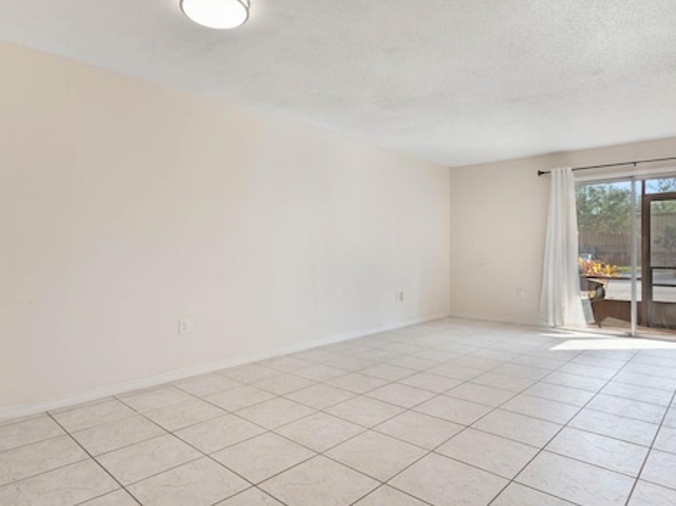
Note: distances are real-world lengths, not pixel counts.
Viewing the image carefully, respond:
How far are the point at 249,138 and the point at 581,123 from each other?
3359 mm

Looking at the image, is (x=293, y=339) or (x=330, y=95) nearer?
(x=330, y=95)

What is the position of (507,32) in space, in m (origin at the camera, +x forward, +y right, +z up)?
(2.54, 1.00, 1.30)

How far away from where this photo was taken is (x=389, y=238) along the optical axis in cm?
562

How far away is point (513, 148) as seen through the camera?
5485 millimetres

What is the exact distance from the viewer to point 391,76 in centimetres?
319

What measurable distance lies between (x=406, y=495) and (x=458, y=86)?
2.88 m

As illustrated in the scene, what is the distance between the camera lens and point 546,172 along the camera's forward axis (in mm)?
5785

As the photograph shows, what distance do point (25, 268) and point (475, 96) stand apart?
3577 mm

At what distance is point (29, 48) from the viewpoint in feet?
8.91

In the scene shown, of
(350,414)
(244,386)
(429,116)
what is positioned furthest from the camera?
(429,116)

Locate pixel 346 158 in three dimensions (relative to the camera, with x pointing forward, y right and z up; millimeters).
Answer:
(4985, 98, 1104)

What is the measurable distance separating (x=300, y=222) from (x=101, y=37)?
2.36m

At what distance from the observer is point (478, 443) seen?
236cm

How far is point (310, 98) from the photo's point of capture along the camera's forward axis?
3.65 m

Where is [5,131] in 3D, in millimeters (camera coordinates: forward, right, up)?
(2642, -2083, 763)

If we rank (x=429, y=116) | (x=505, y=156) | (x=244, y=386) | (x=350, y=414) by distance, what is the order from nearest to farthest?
(x=350, y=414), (x=244, y=386), (x=429, y=116), (x=505, y=156)

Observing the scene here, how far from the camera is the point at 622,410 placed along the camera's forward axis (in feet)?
9.34

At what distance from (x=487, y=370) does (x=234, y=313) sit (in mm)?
2295

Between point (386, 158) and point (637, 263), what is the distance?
328 cm

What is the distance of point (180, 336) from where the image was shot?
3482mm

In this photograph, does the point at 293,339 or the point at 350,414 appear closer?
the point at 350,414

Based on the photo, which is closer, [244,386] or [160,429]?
[160,429]
